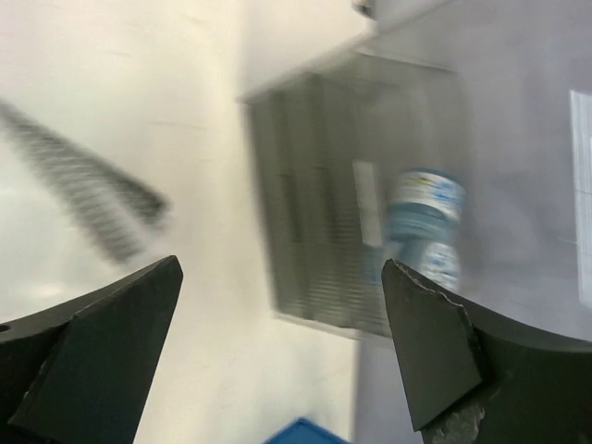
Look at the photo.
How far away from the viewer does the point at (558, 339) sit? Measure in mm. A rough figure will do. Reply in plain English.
The distance between the lens and the point at (558, 339) is 71 mm.
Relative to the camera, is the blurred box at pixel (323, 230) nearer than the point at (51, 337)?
no
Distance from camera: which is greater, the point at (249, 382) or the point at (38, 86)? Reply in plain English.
Between the point at (249, 382) and the point at (38, 86), the one lying at greater depth is the point at (249, 382).
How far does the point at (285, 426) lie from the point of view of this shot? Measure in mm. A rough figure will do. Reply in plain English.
The distance from the camera to the point at (285, 426) is 429 mm.
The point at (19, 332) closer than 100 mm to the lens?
yes
